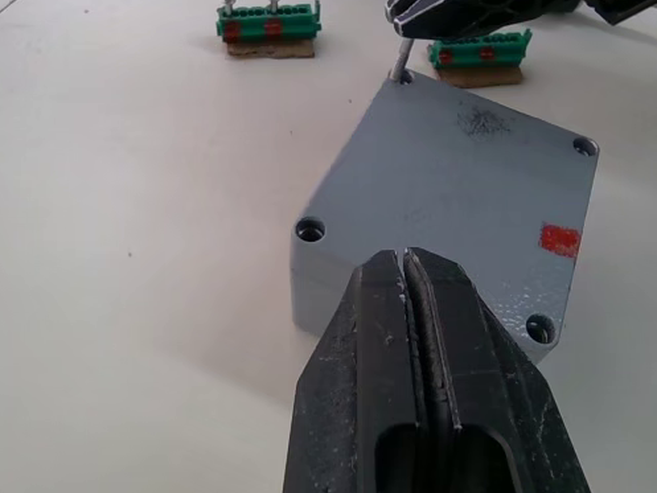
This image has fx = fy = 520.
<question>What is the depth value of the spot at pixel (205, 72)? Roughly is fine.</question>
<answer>24 centimetres.</answer>
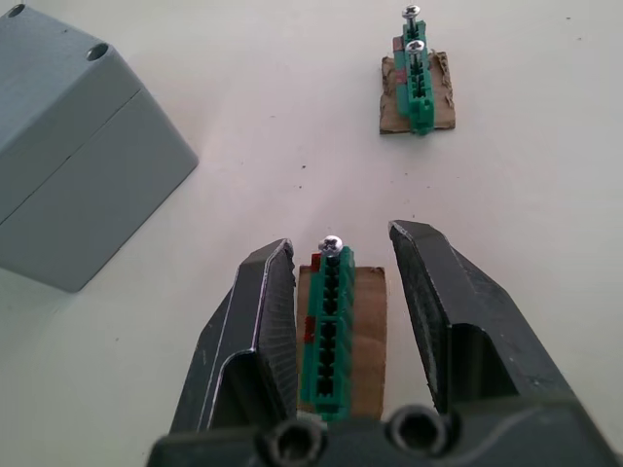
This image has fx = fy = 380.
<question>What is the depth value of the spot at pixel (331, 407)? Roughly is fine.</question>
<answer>9 centimetres.</answer>
